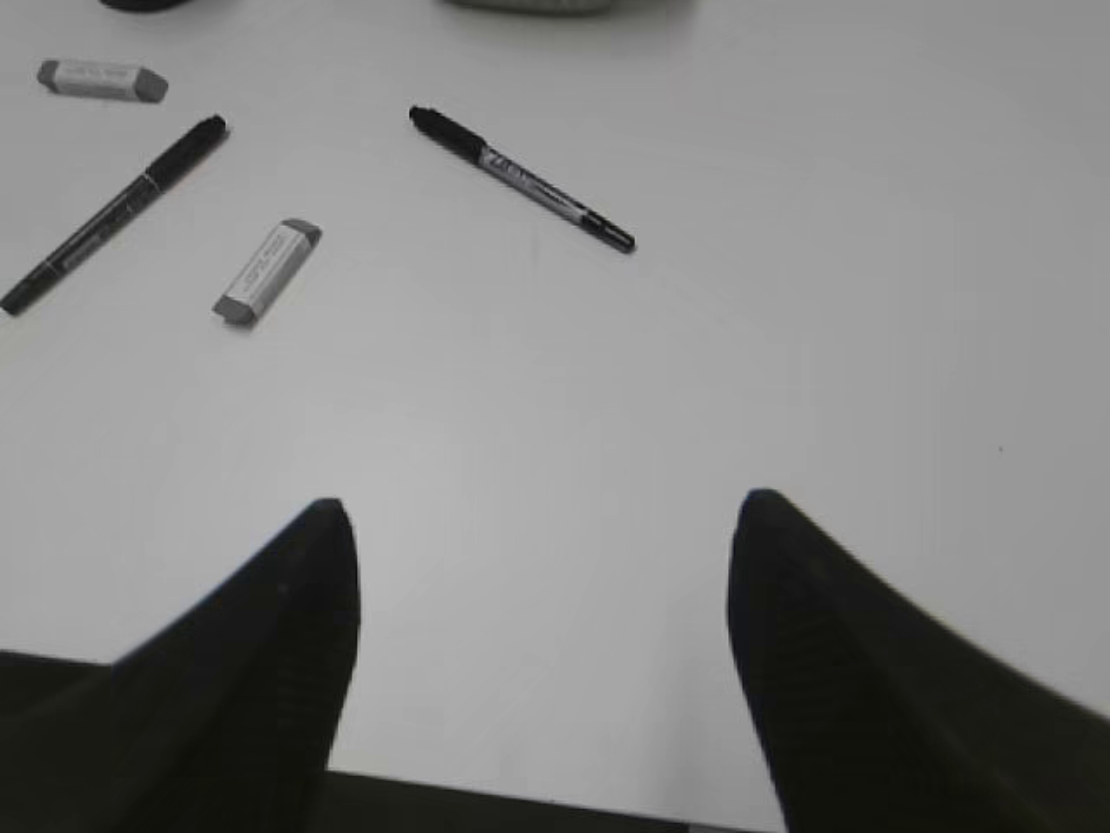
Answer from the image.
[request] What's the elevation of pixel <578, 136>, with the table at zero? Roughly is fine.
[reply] 0 cm
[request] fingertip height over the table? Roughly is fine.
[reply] 22 cm
